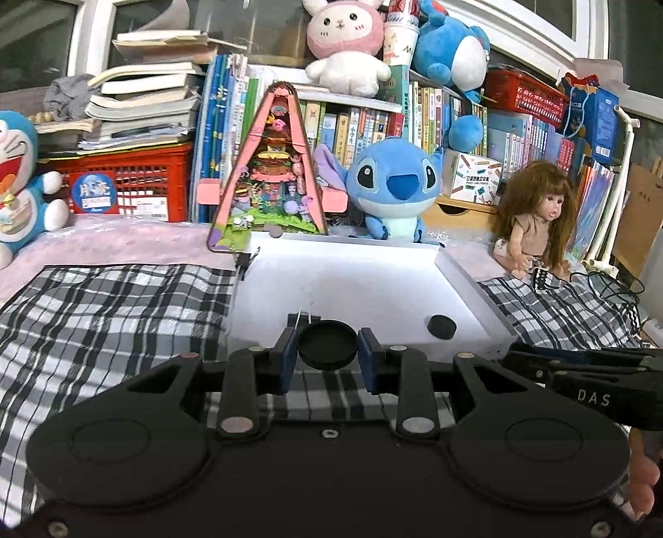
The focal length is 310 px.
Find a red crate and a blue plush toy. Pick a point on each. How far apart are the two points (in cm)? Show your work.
Red crate: pixel (150, 180), depth ≈ 44.6 cm
Blue plush toy: pixel (392, 180), depth ≈ 41.8 cm
Offset across the image ≈ 39.0 cm
Depth offset = 44.6 − 41.8 = 2.8 cm
Total distance = √(offset across the image² + depth offset²) = √(39.0² + 2.8²) = 39.1 cm
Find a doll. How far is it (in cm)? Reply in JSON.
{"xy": [537, 213], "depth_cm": 50.6}
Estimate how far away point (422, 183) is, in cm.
42.4
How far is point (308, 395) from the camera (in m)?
0.238
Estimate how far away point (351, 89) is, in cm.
49.9
